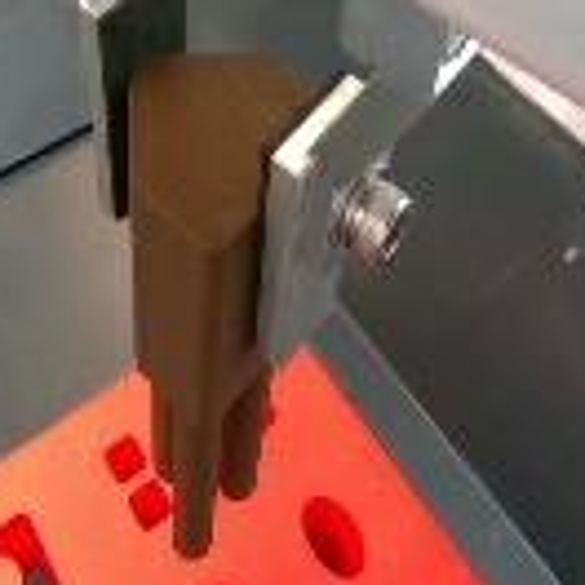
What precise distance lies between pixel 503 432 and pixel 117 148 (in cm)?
33.1

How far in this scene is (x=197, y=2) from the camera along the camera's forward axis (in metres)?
0.518

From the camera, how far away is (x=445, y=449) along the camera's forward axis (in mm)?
451

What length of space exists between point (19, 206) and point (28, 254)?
40mm

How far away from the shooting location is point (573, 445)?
1.286ft

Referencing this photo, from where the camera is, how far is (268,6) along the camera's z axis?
0.470 meters

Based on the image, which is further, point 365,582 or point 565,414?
point 565,414

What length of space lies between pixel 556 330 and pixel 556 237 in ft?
0.124

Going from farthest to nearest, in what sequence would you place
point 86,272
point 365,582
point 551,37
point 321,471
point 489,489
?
point 86,272, point 489,489, point 321,471, point 365,582, point 551,37

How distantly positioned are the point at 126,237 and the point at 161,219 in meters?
0.397

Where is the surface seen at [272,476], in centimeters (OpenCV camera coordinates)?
(-1.1, 7.3, 36.2)

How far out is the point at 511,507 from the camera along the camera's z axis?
429 millimetres

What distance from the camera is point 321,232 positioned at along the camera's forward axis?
0.400 ft

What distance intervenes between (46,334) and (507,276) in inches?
11.16

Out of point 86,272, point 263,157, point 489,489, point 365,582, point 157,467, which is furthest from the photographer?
point 86,272

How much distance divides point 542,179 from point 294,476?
165mm

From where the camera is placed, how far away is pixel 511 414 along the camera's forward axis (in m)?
0.416

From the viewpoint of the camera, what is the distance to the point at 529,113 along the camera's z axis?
0.369 metres

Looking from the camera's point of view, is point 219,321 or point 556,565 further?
point 556,565

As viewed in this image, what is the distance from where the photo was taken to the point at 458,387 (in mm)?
440

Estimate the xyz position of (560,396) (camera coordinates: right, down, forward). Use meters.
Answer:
(0.140, 0.043, 0.391)

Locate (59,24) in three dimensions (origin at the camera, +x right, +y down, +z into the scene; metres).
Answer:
(-0.181, -0.157, 0.532)

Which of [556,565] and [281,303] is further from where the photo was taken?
[556,565]
